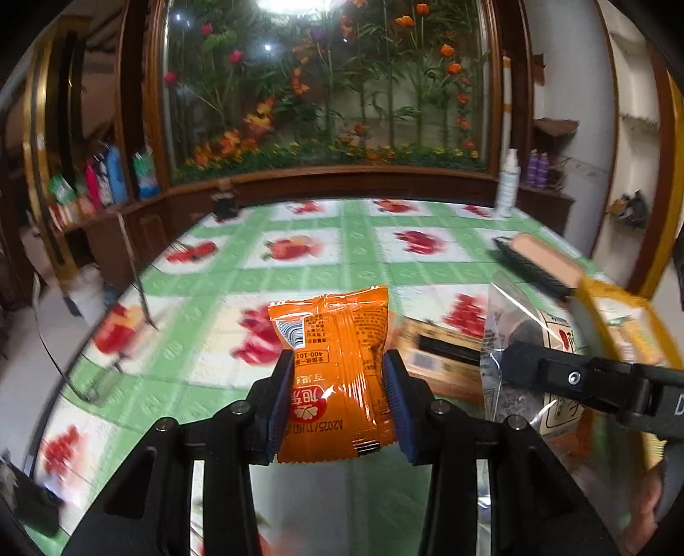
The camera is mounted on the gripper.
Query: The table at (368, 261) — depth in cm? Round it. It may not be in the frame, in which case answer "null".
Result: 36 cm.
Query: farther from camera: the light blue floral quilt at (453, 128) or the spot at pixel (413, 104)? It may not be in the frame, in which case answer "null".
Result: null
